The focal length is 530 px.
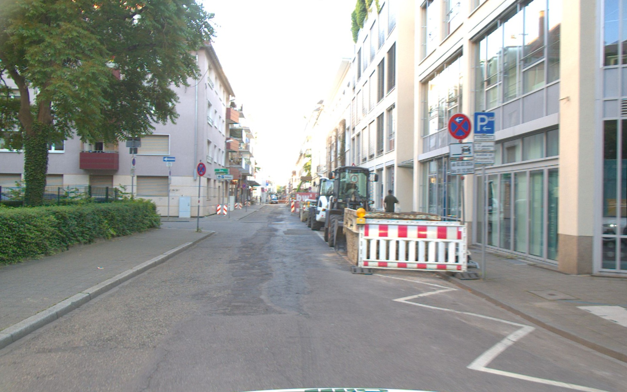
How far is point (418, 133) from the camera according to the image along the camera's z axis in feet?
77.1

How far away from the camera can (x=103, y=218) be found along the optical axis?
650 inches

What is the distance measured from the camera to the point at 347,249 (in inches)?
603

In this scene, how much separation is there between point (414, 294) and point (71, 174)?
33889 millimetres

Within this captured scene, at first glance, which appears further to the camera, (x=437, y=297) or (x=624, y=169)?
(x=624, y=169)

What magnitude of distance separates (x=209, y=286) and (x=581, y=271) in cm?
733

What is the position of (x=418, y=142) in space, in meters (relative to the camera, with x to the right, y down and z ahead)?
(4.45, -2.14, 23.46)

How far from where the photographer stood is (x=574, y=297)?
810cm

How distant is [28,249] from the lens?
1168 centimetres

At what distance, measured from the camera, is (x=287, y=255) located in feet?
44.3

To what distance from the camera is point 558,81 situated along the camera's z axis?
12.0 metres

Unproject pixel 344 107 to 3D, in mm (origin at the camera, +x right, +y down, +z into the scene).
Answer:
(2618, -8326, 54147)

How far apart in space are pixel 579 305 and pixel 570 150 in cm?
455

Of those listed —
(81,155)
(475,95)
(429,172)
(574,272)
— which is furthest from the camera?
(81,155)

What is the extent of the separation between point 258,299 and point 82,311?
7.89 ft

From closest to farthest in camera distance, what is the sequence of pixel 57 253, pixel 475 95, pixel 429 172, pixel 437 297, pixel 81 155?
pixel 437 297 < pixel 57 253 < pixel 475 95 < pixel 429 172 < pixel 81 155

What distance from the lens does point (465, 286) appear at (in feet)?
30.8

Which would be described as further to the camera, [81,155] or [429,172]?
[81,155]

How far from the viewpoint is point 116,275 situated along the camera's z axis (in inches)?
393

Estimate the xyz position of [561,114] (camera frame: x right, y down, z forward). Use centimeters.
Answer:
(527, -161, 1144)

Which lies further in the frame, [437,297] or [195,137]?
[195,137]

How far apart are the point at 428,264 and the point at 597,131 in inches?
170

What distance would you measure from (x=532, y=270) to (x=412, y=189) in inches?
674
